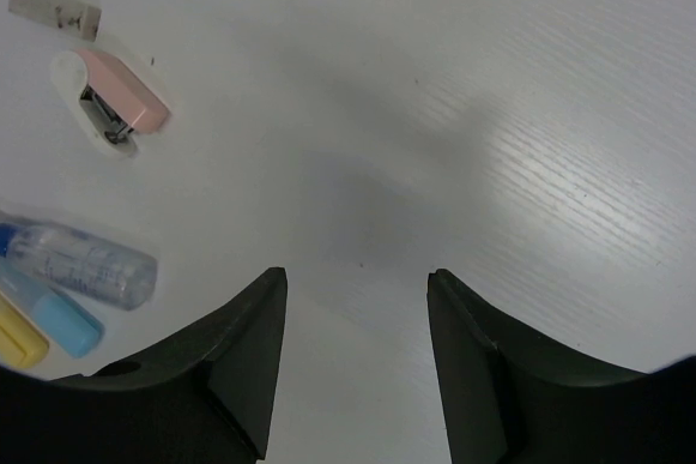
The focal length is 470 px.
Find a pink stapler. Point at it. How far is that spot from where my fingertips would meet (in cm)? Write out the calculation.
Where the fingertips would meet: at (355, 279), depth ≈ 14.9 cm
Pink stapler: at (109, 102), depth ≈ 26.6 cm
Ahead = object depth - fingertip depth = 26.6 - 14.9 = 11.7 cm
Right of the fingertips ≈ -14.2 cm
Down from the fingertips ≈ -8.3 cm
Distance = √(ahead² + right² + down²) = √(11.7² + (-14.2)² + (-8.3)²) = 20.2 cm
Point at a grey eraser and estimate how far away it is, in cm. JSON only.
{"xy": [53, 7], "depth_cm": 28.5}
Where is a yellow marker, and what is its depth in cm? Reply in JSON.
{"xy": [22, 345], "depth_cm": 32.3}
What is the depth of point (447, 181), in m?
0.258
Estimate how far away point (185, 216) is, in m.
0.295
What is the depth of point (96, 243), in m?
0.301
